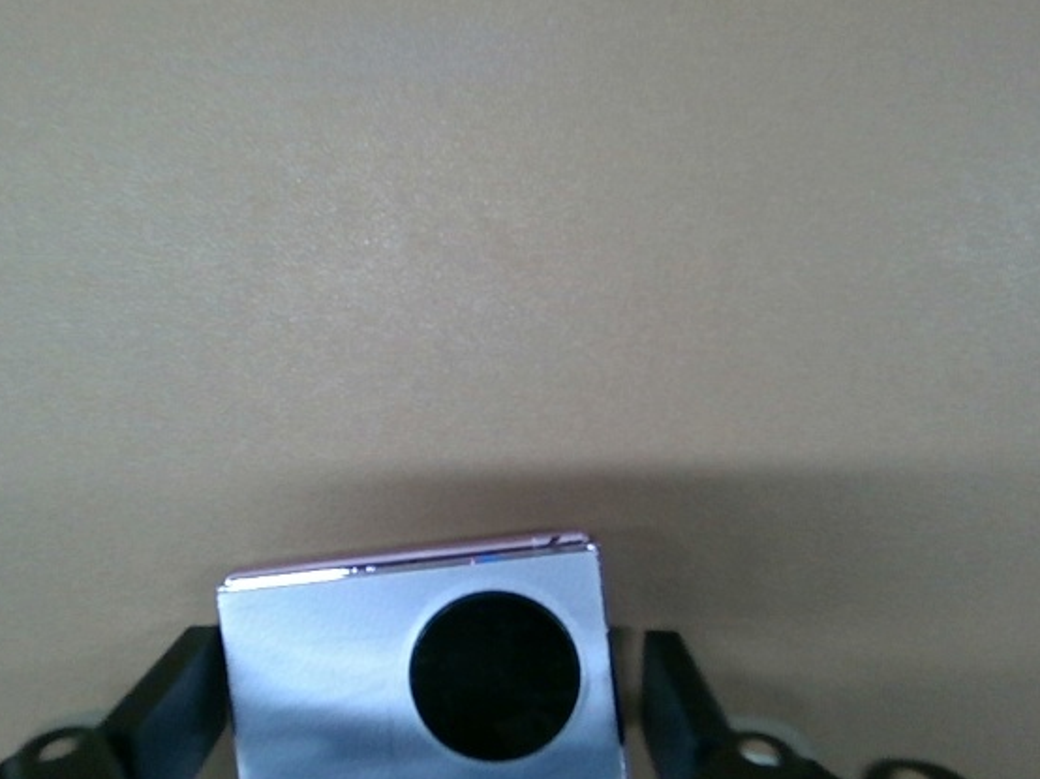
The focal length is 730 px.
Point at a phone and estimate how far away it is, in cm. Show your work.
Position in the image: (423, 687)
Edge pixels: (234, 723), (610, 677)
Size in the image = √((610 − 234)² + (723 − 677)²) = 379 px
Real size ≈ 6.9 cm
Depth = focal length × real size ÷ size in the image = 730 × 6.9 ÷ 379 = 13.3 cm
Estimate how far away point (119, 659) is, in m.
0.155
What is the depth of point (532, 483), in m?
0.154
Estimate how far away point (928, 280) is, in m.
0.153
